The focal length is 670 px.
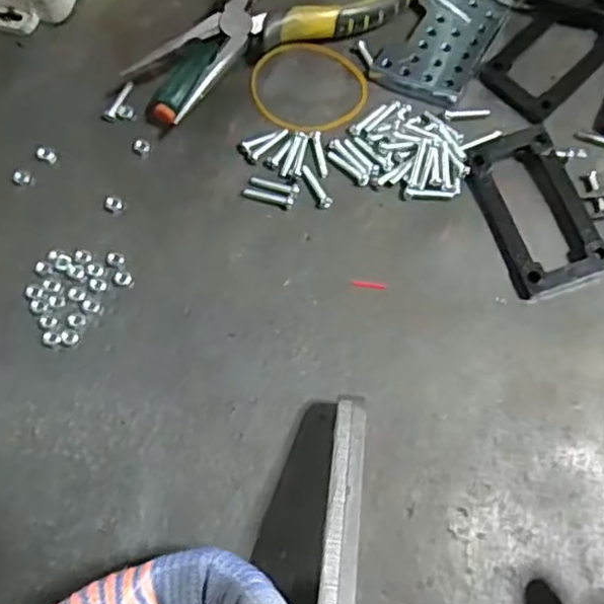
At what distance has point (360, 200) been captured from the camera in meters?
0.310

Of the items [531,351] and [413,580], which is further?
[531,351]

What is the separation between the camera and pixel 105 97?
0.326 m

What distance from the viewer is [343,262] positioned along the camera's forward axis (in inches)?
11.84

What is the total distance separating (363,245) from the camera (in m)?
0.304

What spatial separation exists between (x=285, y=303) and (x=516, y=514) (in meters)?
0.127

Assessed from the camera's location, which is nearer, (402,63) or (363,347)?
(363,347)

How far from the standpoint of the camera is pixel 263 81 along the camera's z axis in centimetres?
32.8

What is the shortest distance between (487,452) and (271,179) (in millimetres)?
153

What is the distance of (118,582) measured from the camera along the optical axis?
224mm

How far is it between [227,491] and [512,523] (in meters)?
0.113

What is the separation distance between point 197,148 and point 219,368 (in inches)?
4.22

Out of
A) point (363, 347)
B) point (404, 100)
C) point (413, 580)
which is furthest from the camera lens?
point (404, 100)

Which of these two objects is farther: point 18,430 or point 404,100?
point 404,100

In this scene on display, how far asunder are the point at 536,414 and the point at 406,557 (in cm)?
7.8

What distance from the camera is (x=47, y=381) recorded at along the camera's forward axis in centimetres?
28.4

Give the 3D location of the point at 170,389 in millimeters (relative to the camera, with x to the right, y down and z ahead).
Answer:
(-54, 36, 282)

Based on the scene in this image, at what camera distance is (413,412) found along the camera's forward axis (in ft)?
0.913

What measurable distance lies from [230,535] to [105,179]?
0.544ft

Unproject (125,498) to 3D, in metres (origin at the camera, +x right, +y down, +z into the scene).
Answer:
(-0.069, 0.076, 0.269)

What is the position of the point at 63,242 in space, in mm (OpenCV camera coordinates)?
(-105, -26, 299)

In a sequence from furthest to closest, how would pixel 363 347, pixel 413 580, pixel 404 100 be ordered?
1. pixel 404 100
2. pixel 363 347
3. pixel 413 580

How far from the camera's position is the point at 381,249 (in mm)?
304
